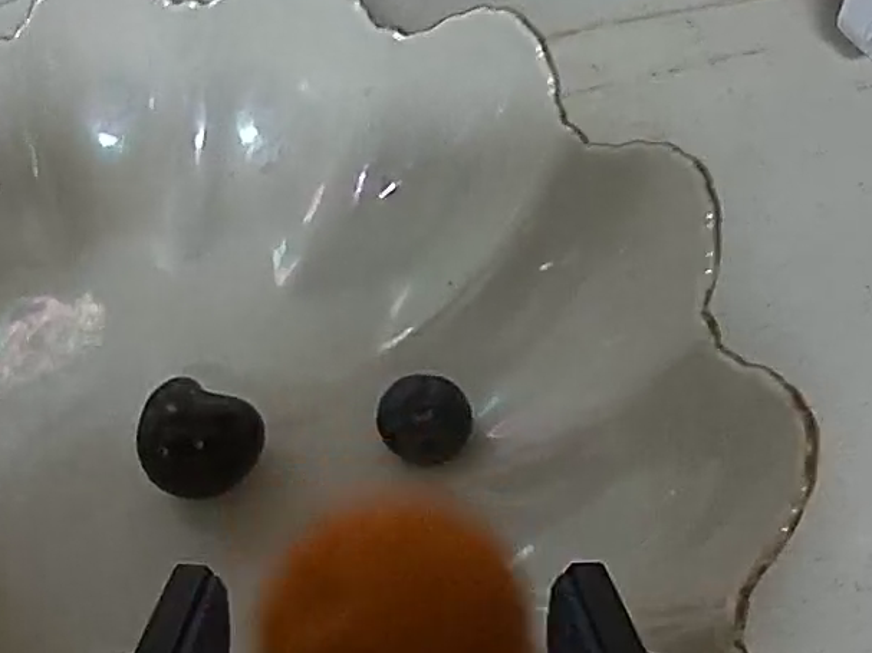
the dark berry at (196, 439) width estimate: 1.1 in.
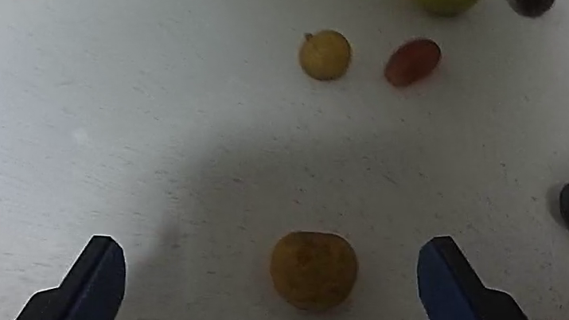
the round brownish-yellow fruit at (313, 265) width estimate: 1.1 in.
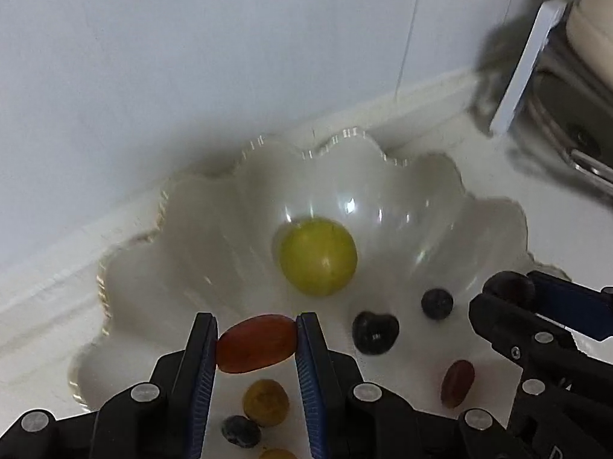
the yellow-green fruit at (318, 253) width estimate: 1.9 in.
